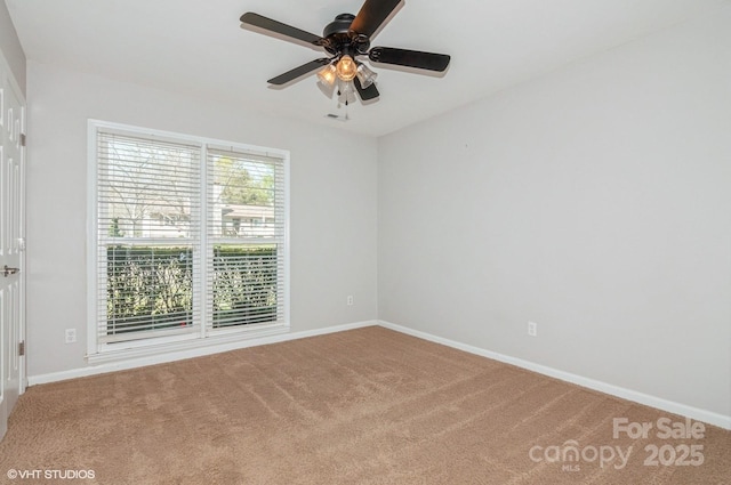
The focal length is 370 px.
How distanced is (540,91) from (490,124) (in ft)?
1.78

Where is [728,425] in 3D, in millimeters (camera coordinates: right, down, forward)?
(2234, 1126, 2283)

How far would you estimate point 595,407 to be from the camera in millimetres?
2578

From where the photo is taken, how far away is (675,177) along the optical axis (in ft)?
8.19

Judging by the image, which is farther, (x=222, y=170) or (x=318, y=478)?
(x=222, y=170)

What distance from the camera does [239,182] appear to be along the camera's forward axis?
4.06 meters

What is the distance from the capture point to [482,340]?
3754 mm

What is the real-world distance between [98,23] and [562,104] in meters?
3.53

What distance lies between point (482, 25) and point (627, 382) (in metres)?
2.75

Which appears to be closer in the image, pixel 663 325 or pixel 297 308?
pixel 663 325

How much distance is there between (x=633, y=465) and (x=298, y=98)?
3.83 m

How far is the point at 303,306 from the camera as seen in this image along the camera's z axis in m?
4.48

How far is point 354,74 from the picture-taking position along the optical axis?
2305 millimetres

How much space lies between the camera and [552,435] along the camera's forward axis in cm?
221

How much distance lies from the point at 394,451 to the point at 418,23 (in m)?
2.66

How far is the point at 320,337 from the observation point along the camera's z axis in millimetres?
4484

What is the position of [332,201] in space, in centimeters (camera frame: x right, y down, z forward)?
(-41, -52, 472)

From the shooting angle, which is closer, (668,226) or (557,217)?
(668,226)

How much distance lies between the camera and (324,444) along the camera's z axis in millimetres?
2119

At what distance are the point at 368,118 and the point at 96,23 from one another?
2608 mm

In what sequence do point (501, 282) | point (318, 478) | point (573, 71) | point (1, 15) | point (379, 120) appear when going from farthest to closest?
point (379, 120), point (501, 282), point (573, 71), point (1, 15), point (318, 478)

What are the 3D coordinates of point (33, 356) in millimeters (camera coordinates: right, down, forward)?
(-2687, 925, 3002)

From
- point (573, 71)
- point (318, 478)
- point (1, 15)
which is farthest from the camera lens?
point (573, 71)
